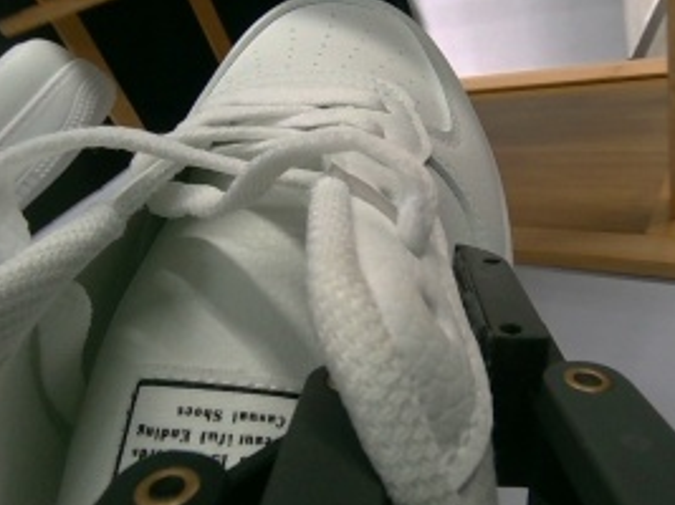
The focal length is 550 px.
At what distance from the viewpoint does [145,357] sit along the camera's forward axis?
10.2 centimetres

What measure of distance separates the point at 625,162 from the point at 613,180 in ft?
0.064

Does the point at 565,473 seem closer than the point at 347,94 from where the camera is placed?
Yes

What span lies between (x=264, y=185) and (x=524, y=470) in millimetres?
72

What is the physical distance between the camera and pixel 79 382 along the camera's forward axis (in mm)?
107

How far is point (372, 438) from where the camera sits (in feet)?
0.199

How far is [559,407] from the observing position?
0.213 feet

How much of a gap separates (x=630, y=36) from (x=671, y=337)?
5.996ft

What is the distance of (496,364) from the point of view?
0.252 feet

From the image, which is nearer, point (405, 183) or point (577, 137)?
point (405, 183)

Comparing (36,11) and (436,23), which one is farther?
(436,23)

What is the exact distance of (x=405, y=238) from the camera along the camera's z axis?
0.290 ft

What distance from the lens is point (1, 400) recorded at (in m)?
0.089

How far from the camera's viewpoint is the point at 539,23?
5.709 feet

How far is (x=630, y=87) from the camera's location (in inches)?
15.28

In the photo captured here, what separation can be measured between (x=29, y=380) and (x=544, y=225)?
0.887 feet

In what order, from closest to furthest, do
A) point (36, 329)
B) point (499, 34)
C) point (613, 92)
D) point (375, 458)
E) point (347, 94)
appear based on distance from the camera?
point (375, 458) < point (36, 329) < point (347, 94) < point (613, 92) < point (499, 34)

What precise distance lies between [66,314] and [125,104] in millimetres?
468

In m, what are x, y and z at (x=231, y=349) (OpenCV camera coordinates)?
(-0.018, 0.017, 0.099)

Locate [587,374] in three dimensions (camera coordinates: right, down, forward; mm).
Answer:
(34, 17, 71)

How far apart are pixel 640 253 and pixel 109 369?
0.780 ft

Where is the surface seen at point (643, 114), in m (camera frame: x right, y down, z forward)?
(0.206, -0.093, 0.352)

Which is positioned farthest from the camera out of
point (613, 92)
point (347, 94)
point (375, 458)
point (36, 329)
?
point (613, 92)
